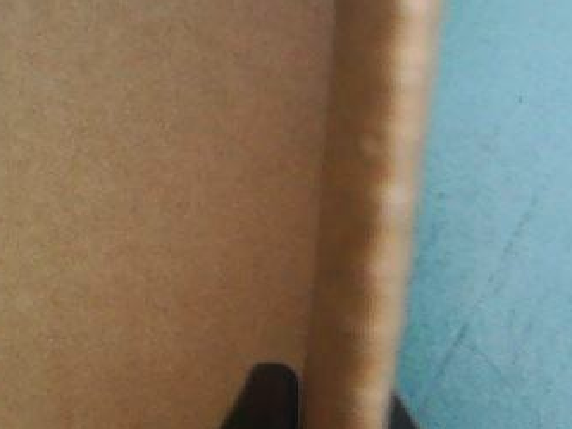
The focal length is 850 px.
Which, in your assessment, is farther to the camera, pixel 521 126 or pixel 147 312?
pixel 521 126

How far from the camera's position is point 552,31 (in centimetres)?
31.1

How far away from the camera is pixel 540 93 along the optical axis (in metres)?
0.308

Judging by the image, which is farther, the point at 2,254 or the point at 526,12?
the point at 526,12

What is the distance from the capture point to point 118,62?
6.65 inches

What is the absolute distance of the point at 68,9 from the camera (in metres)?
0.168

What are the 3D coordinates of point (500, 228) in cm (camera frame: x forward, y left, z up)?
(30.2, -7.6, -0.5)

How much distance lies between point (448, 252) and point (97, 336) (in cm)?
15.6

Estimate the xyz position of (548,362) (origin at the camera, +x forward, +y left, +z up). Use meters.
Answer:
(0.290, -0.090, -0.051)

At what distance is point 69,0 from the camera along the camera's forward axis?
16.8 cm

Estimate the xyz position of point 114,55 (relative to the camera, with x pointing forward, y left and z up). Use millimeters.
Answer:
(169, 34, 31)

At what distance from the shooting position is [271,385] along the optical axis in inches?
4.31

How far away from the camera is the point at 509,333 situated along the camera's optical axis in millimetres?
294

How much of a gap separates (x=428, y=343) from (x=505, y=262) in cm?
4.0

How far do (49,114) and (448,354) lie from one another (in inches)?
6.85

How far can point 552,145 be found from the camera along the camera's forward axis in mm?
305

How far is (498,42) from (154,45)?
18.1 centimetres

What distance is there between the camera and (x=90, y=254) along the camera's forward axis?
0.177 meters

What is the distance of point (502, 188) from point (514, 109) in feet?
0.098
